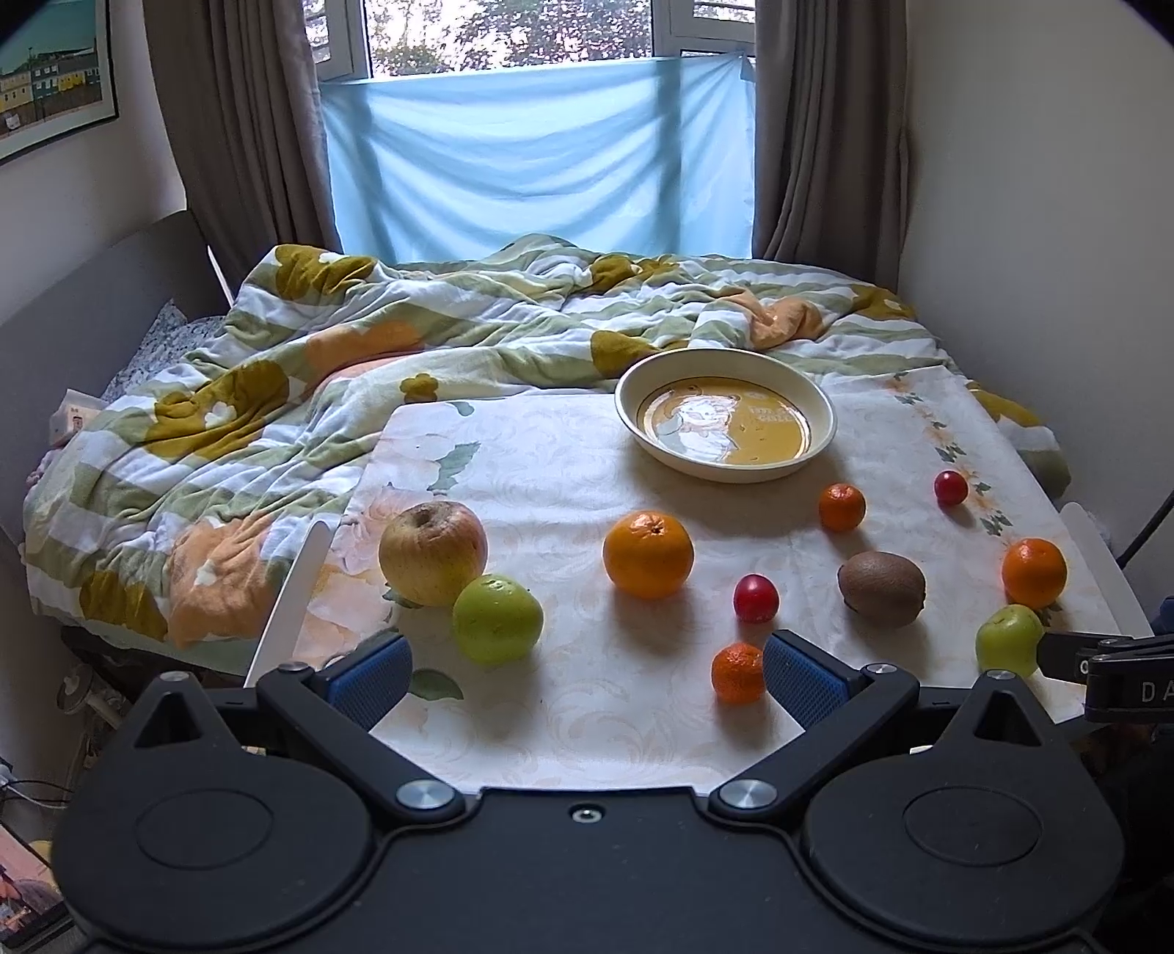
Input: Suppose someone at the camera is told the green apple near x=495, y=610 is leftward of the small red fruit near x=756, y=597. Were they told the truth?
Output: yes
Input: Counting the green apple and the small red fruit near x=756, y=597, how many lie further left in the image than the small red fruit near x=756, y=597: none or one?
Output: one
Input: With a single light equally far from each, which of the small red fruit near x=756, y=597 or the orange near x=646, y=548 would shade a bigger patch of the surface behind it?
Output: the orange
